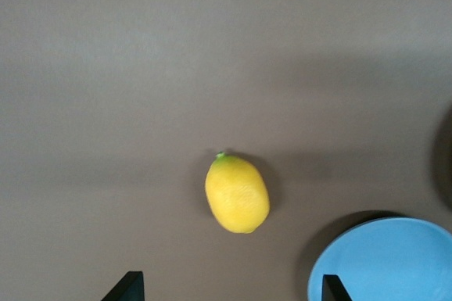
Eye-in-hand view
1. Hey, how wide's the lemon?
6.2 cm
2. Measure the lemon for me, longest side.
9.3 cm
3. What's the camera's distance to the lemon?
30.8 cm
